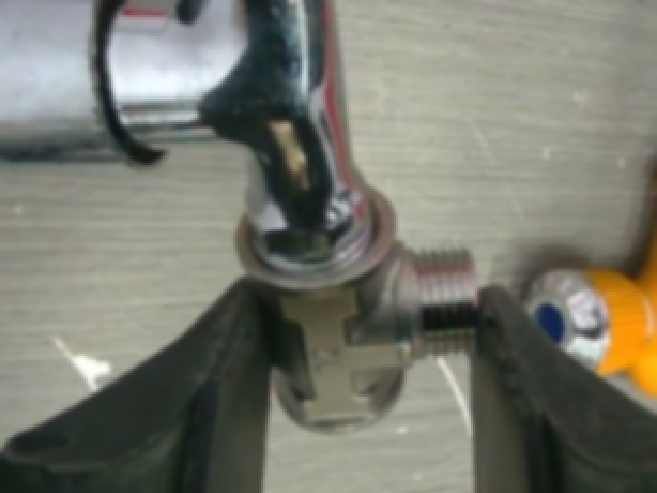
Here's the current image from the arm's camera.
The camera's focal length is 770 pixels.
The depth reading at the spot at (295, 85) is 95 mm.
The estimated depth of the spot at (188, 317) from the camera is 242 mm.
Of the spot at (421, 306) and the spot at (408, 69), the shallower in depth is the spot at (421, 306).
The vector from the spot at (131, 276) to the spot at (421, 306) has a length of 131 mm.
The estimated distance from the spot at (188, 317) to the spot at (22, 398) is 53 mm.
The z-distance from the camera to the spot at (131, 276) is 232 mm.
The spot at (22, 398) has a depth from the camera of 233 mm.
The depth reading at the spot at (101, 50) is 94 mm.
